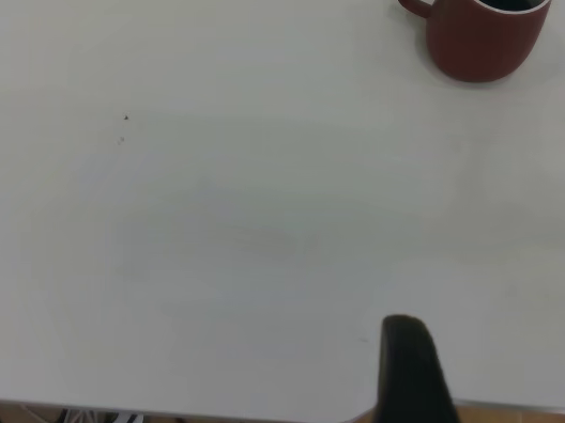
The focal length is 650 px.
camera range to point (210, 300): 48.6 centimeters
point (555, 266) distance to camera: 50.8 centimeters
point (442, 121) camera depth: 56.3 centimeters
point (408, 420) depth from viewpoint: 9.0 centimeters
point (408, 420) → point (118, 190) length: 46.0 centimeters
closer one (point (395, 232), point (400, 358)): point (400, 358)
